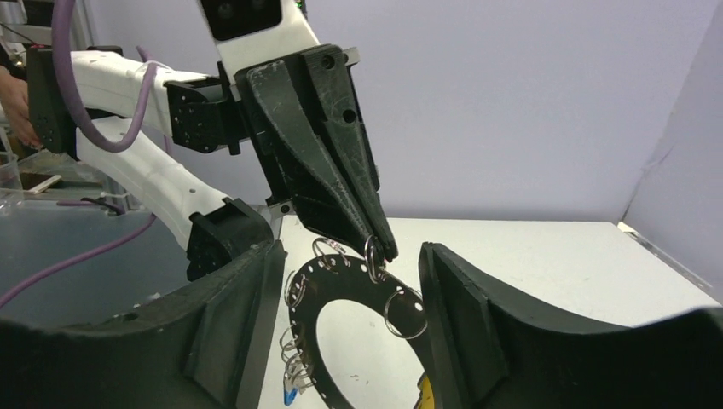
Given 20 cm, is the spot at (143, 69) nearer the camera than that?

No.

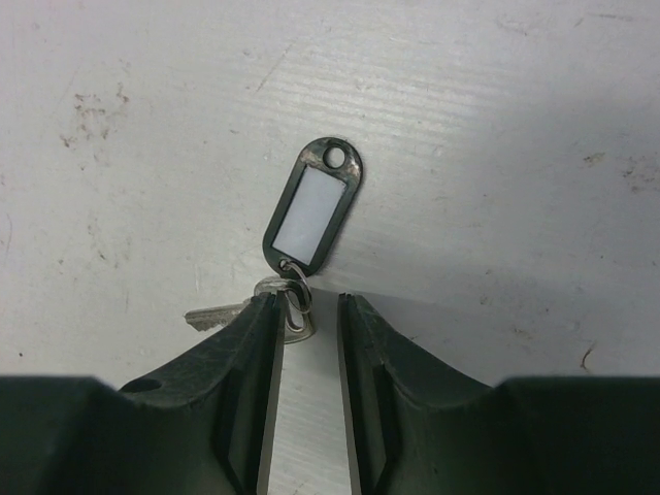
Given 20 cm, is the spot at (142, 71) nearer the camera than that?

Yes.

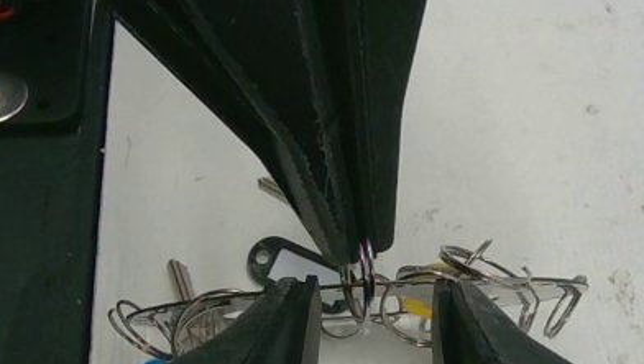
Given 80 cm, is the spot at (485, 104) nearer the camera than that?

Yes.

